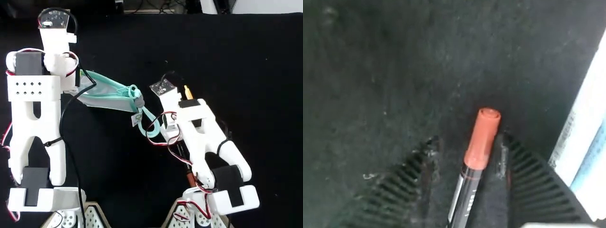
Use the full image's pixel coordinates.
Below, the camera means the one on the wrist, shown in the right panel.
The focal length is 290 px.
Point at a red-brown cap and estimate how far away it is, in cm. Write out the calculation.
Location: (482, 131)
Opposite edges: (471, 135), (493, 142)
Apparent span = √((493 - 471)² + (142 - 135)²) = 23 px
Actual span ≈ 1.0 cm
Distance from the camera = focal length × actual span / apparent span = 290 × 1.0 / 23 = 12.6 cm
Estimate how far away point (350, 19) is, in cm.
10.9
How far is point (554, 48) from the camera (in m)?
0.113
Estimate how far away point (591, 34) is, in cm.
11.0
